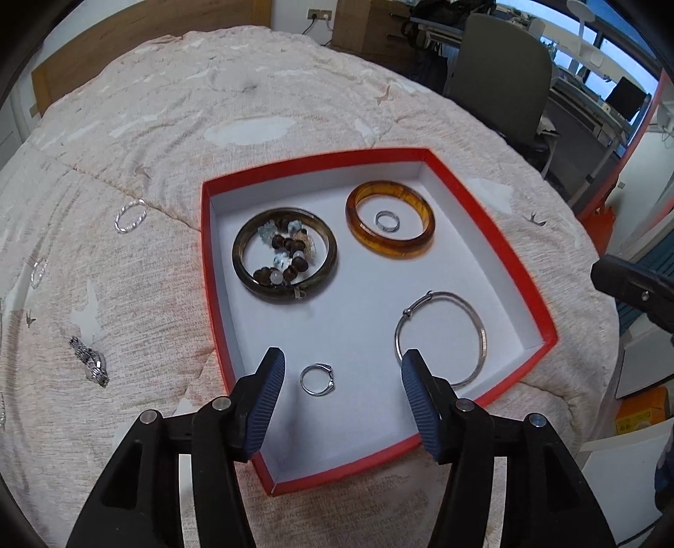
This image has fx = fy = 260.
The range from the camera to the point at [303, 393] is 0.141 m.
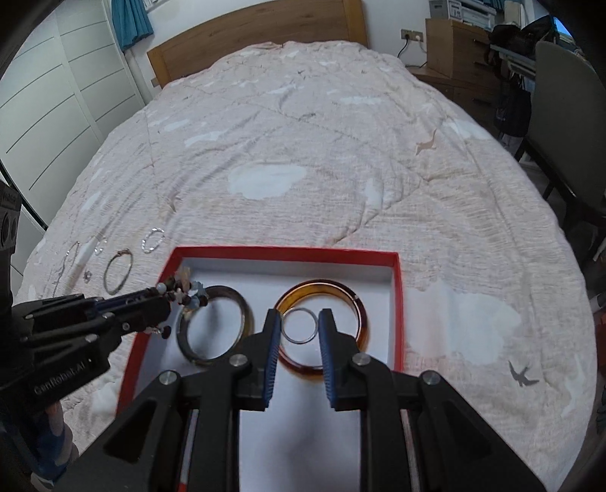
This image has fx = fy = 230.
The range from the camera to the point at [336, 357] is 0.081 m.
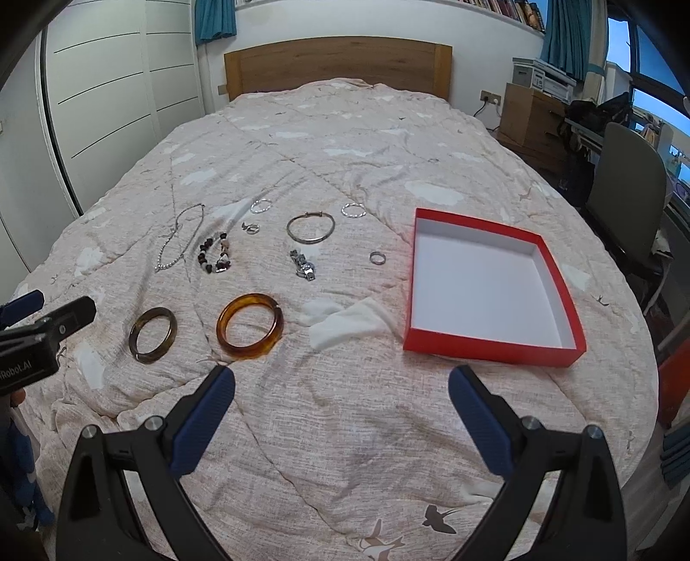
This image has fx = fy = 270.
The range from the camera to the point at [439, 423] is 0.186 m.
